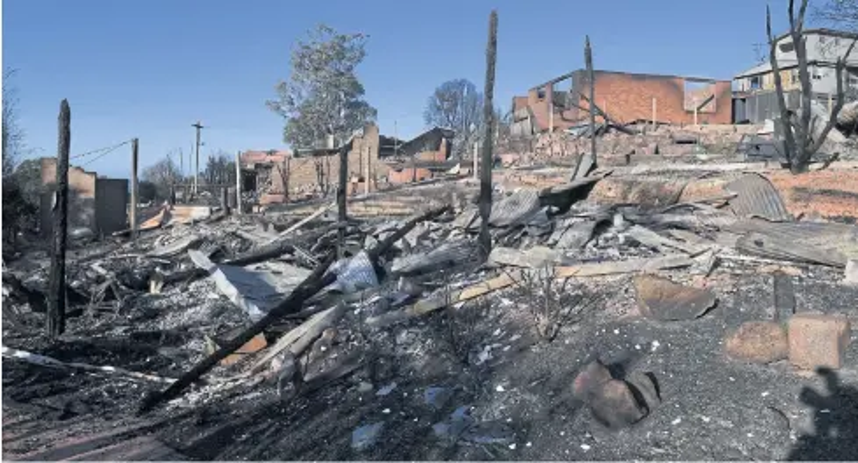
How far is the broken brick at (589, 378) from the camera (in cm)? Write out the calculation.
Edge pixels: (573, 395), (605, 365)
Actual span ≈ 27.2 cm
Apparent span = √((605 - 573)² + (395 - 365)²) = 44 px
Focal length ≈ 770 px
Depth = focal length · actual span / apparent span = 770 · 27.2 / 44 = 476.0 cm
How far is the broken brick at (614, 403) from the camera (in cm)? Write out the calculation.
Edge pixels: (602, 383), (631, 424)
Actual span ≈ 29.4 cm
Apparent span = √((631 - 602)² + (424 - 383)²) = 50 px
Depth = focal length · actual span / apparent span = 770 · 29.4 / 50 = 452.8 cm
